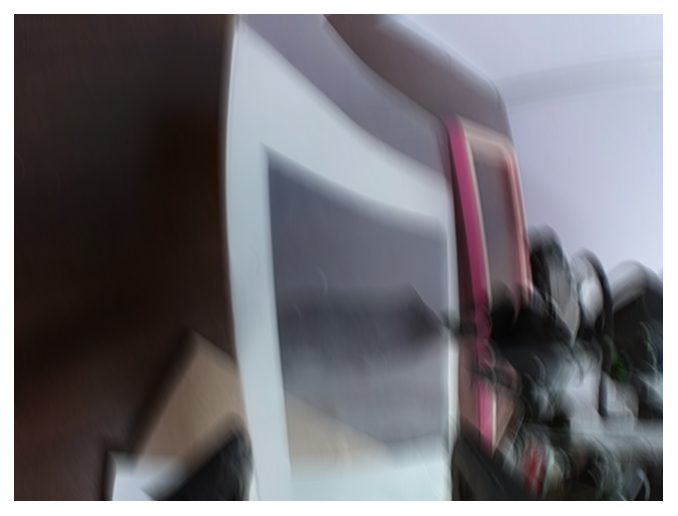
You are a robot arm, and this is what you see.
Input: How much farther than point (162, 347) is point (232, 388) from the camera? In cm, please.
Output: 2.2
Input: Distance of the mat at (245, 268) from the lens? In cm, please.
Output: 15.6
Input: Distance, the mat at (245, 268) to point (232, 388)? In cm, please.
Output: 5.6
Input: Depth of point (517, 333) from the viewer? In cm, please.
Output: 32.1
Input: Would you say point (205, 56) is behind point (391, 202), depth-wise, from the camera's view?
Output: no
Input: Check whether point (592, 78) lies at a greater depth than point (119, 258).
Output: yes
